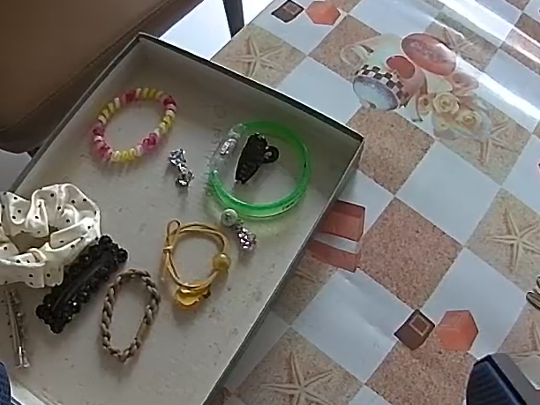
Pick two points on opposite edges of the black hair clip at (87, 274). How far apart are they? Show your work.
True span ≈ 8.1 cm
Edge pixels: (44, 323), (117, 242)
Span in pixels = √((117 - 44)² + (323 - 242)²) = 109 px
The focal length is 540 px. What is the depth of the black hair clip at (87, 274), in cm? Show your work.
Distance = focal length · true span / span in pixels = 540 · 8.1 / 109 = 40.1 cm
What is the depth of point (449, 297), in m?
0.369
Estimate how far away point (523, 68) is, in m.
0.437
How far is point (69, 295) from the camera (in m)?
0.377
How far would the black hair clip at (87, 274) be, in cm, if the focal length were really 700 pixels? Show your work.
Distance = focal length · true span / span in pixels = 700 · 8.1 / 109 = 52.0 cm
